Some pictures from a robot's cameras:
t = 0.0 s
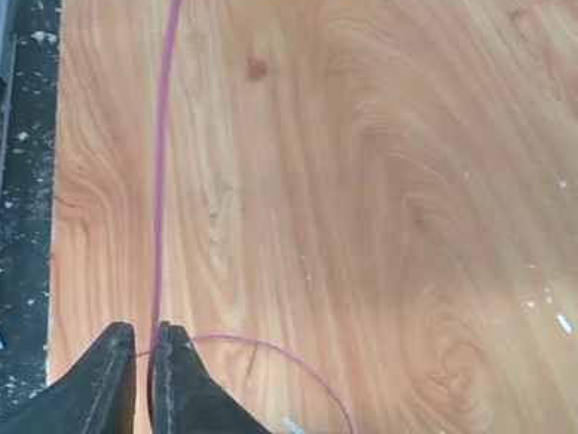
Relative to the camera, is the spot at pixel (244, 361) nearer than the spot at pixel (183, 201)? yes
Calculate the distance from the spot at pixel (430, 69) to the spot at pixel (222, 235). 0.146 m
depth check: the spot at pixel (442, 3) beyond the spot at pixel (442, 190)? yes
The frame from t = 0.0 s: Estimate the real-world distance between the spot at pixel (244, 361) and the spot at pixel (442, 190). 0.122 m
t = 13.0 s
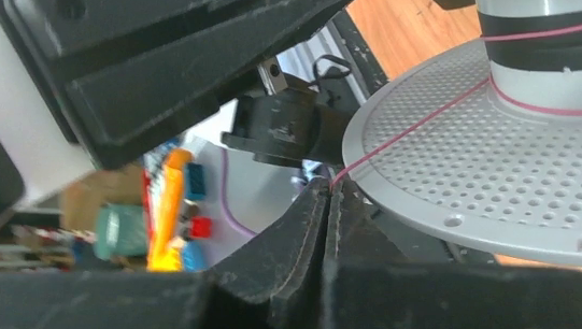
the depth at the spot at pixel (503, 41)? 0.139 m
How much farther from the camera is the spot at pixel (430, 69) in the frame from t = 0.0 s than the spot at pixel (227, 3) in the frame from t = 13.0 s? 0.213 m
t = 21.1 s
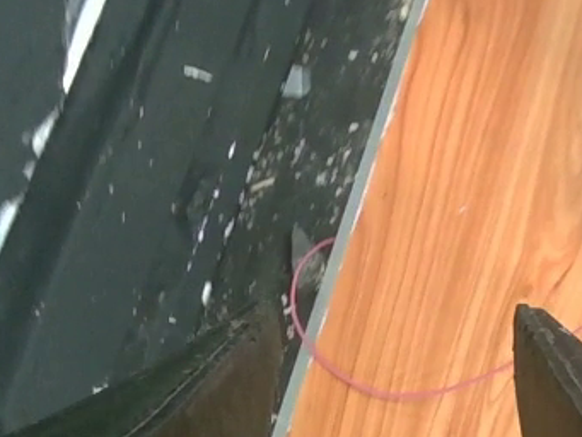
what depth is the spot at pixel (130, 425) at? 0.089 m
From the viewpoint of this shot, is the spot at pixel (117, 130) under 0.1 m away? no
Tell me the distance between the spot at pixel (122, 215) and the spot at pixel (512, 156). 0.144 m
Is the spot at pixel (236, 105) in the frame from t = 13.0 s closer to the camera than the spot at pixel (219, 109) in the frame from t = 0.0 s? no
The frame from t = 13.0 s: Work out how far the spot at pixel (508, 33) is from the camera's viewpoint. 0.134 m
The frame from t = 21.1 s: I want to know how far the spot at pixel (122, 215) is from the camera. 0.240 m
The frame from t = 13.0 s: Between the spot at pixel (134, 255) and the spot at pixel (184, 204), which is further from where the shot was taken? the spot at pixel (134, 255)
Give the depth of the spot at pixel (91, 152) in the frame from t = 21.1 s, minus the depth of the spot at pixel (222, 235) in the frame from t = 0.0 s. -0.059 m
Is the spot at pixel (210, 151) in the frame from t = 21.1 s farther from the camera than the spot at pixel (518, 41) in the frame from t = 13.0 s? yes
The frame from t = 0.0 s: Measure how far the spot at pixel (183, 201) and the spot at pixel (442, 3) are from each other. 0.192 m
